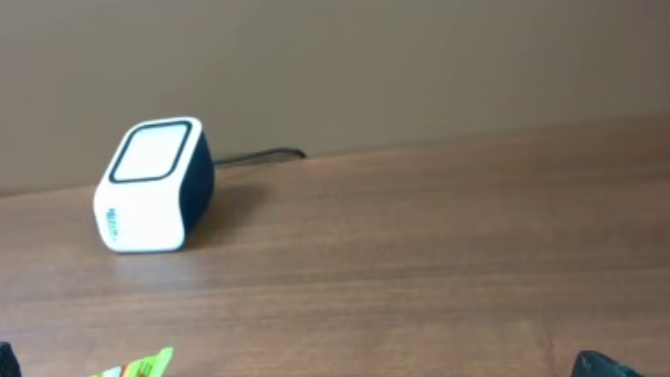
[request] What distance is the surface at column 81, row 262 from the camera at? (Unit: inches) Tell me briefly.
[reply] Somewhere near 20.7 inches.
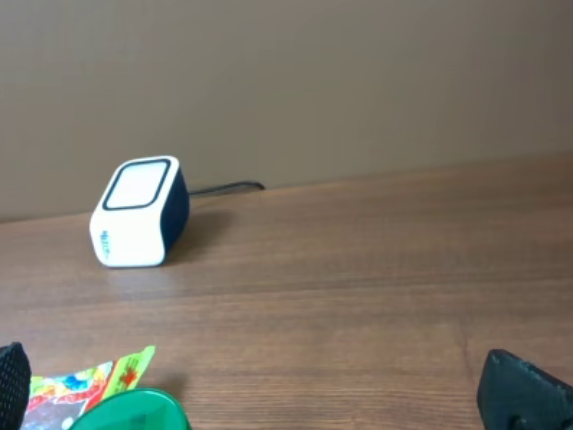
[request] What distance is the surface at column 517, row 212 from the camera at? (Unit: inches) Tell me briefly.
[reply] Somewhere near 19.1 inches.
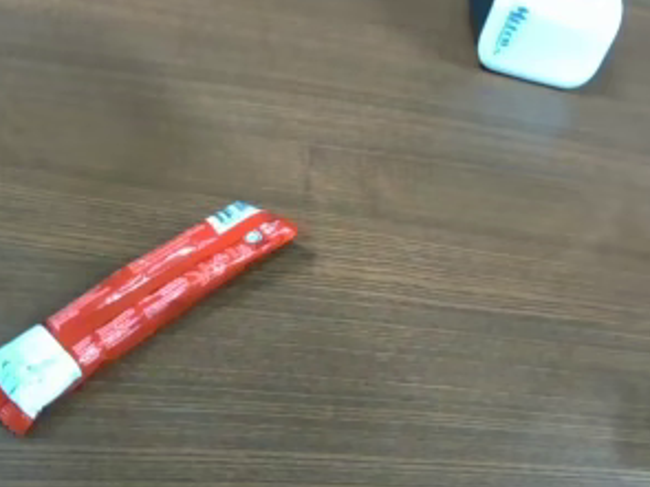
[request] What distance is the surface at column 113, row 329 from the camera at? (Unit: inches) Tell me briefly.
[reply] Somewhere near 10.4 inches.
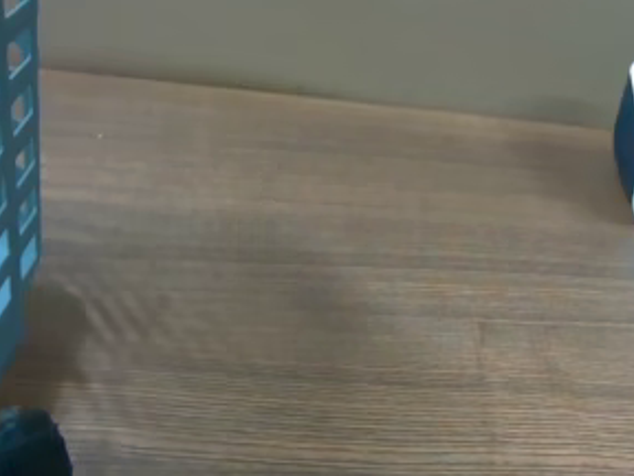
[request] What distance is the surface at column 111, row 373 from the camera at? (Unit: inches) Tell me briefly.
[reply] Somewhere near 13.9 inches.
